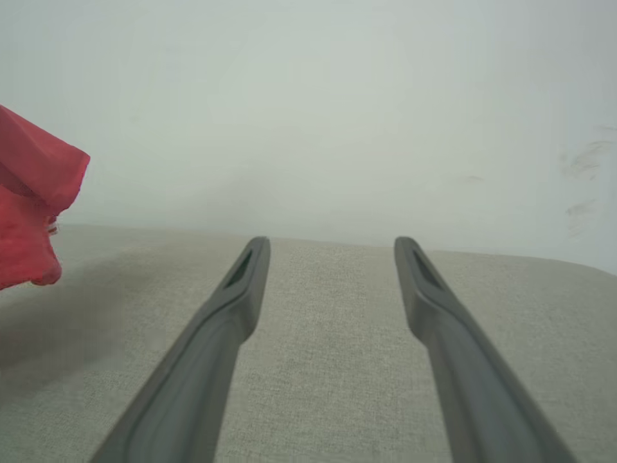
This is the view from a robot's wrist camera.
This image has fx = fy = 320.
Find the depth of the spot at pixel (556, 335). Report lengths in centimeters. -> Around 29.9 centimeters
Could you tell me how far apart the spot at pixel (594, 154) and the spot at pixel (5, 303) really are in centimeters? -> Around 86.7 centimeters
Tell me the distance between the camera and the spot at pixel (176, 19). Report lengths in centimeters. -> Around 53.3 centimeters
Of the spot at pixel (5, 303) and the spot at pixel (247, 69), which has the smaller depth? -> The spot at pixel (5, 303)
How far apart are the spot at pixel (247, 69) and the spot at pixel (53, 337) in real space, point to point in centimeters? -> Around 47.3 centimeters
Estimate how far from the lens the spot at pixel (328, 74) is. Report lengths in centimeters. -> Around 52.2 centimeters
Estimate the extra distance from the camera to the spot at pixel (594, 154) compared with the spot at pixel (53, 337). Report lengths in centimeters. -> Around 16.5 centimeters
